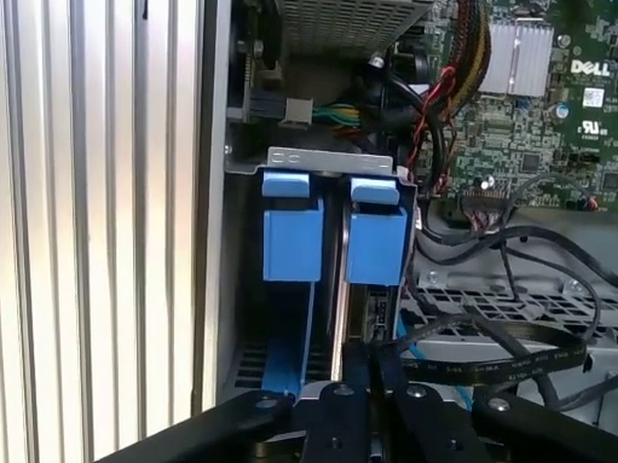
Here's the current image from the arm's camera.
Q1. The green motherboard seen at (575, 77) and the surface at (475, 356): distance in centimetres?
A1. 19.0

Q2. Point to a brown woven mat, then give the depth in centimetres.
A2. not in this picture

